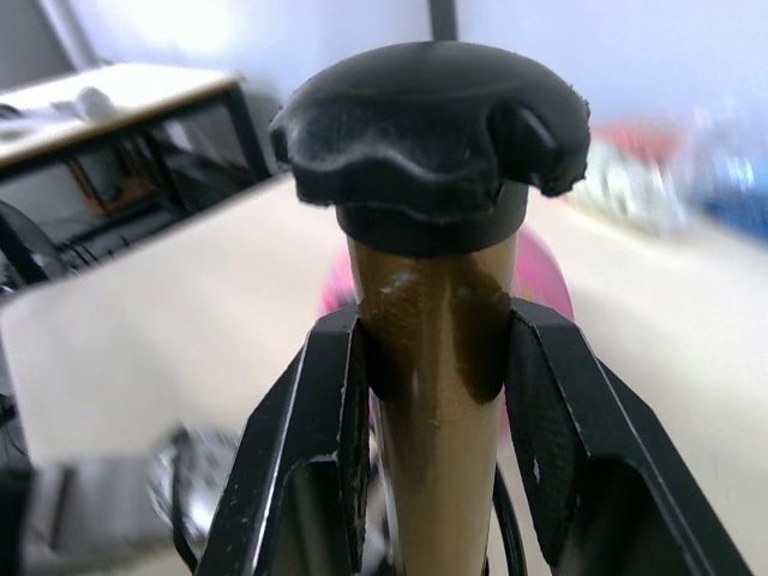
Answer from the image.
### What's the actual width across the black knob? Give it in cm. Leave out the unit.
4.3

